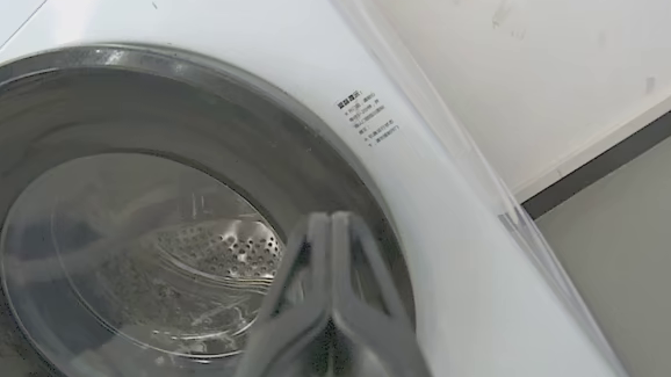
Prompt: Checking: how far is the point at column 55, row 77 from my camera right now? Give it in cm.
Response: I'd estimate 42.5 cm.

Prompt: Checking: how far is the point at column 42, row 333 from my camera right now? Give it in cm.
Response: I'd estimate 59.9 cm.

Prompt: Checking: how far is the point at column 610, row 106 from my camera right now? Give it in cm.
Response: I'd estimate 105.1 cm.

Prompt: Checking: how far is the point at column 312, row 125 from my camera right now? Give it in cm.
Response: I'd estimate 43.2 cm.

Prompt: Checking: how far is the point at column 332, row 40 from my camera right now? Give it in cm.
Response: I'd estimate 44.3 cm.

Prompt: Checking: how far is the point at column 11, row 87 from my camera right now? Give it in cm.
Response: I'd estimate 43.2 cm.

